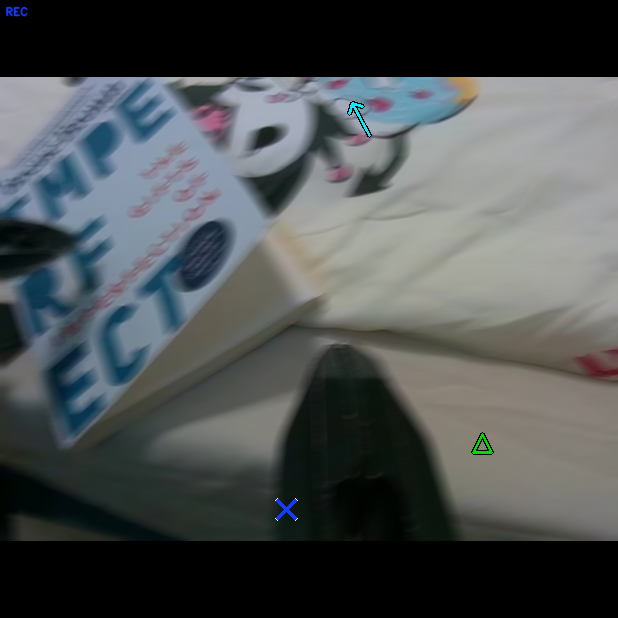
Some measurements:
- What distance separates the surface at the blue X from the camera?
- The surface at the blue X sits about 2.5 inches away.
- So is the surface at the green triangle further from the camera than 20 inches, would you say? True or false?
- false
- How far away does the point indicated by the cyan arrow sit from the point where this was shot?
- It's roughly 10.7 inches from the lens.
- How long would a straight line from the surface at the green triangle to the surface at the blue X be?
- Around 6.3 inches.
